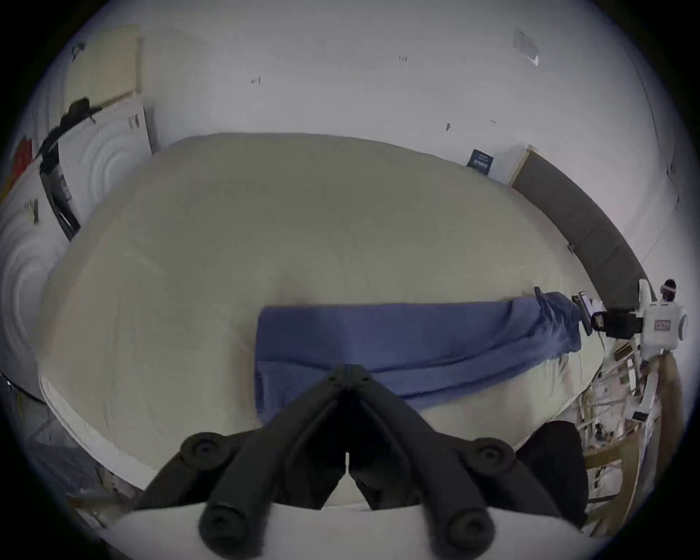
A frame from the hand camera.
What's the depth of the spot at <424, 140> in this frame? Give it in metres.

Depth: 0.892 m.

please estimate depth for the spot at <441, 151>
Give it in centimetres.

Roughly 94.2 cm.

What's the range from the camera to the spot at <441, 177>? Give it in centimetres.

67.5 cm, roughly.

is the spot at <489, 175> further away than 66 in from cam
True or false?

false

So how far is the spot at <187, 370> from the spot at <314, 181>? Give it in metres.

I'd say 0.455 m.

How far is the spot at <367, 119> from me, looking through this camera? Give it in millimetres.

About 805 mm from the camera.

